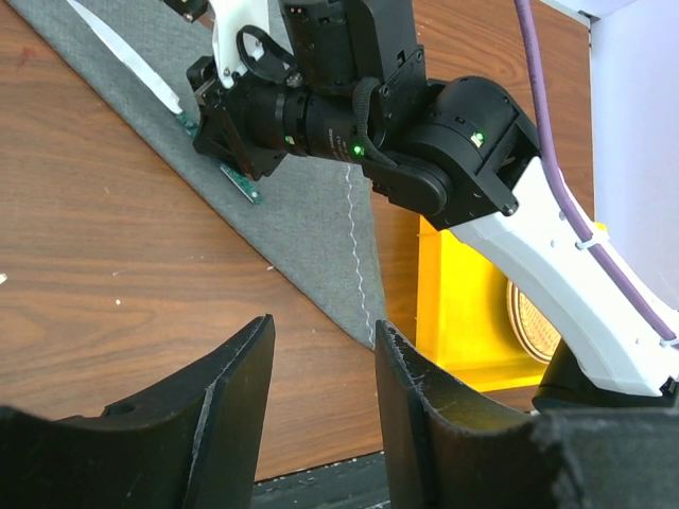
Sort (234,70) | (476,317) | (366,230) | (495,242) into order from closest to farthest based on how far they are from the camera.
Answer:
(495,242)
(234,70)
(366,230)
(476,317)

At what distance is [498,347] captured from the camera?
0.626 meters

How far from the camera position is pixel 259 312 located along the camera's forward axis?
44.6 centimetres

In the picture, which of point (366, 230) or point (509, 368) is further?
point (509, 368)

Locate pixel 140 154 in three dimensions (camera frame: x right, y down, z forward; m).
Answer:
(-0.197, -0.099, 0.392)

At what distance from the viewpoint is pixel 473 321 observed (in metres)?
0.603

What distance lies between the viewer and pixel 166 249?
1.316 feet

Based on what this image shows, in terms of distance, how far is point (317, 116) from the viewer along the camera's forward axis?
27.4 centimetres

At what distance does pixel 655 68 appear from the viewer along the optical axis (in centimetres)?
75.5

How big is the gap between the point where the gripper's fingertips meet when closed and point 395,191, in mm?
127

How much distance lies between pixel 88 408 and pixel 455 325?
0.445 meters

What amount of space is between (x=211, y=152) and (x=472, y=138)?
254 mm

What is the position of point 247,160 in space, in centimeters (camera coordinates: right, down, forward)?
(-8.0, -7.8, 33.3)

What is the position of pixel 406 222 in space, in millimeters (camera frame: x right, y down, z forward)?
(80, -48, 552)

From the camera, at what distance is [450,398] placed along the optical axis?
0.261 feet

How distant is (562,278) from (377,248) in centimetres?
28.1

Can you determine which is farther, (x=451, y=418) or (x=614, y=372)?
(x=614, y=372)

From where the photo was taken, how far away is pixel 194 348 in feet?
1.349

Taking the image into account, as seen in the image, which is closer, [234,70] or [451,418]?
[451,418]

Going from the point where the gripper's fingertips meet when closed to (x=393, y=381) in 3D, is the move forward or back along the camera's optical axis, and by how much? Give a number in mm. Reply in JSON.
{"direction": "back", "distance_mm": 53}

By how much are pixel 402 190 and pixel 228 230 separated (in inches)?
9.59

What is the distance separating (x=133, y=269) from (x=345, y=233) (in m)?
0.233

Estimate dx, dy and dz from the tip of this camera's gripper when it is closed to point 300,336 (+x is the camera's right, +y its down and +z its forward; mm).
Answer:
(-44, 65, 321)

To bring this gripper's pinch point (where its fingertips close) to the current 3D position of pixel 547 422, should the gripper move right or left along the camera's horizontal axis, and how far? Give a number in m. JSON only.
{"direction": "right", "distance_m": 0.025}

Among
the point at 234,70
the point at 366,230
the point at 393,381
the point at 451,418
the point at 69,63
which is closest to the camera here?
the point at 451,418

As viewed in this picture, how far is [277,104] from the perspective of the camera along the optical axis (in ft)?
0.948

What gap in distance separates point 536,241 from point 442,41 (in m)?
0.460
